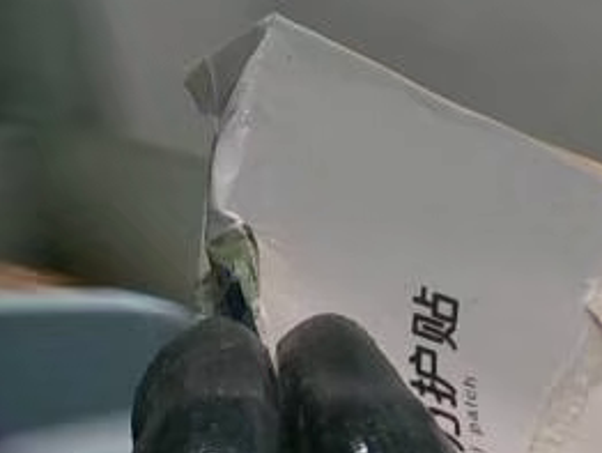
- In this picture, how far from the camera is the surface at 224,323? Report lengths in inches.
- 3.7in.
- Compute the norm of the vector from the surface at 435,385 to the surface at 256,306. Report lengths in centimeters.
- 3.6cm.
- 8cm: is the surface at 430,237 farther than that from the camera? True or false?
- True.
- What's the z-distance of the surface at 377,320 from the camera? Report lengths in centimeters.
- 12.9cm.
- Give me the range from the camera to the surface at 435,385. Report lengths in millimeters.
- 130mm.
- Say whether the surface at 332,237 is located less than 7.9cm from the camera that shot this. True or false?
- False.
